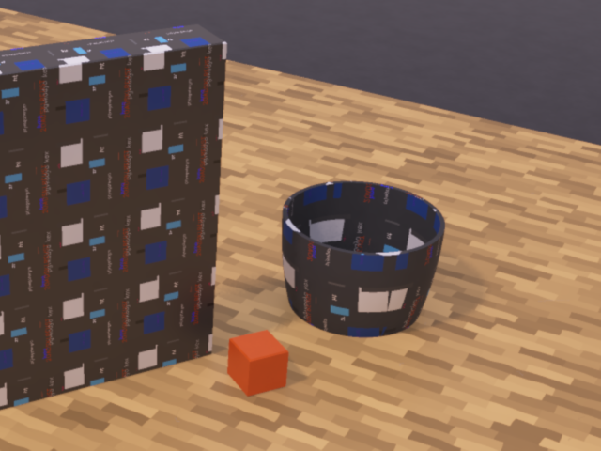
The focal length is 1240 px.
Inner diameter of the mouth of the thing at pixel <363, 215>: 11.3 cm
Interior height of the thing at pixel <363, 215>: 7.1 cm
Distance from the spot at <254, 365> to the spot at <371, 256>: 11.6 cm
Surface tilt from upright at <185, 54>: 2 deg
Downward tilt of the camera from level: 27 deg
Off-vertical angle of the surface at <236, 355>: 1 deg
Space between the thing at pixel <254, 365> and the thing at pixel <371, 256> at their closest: 5.8 cm
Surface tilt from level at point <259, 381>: 90 deg
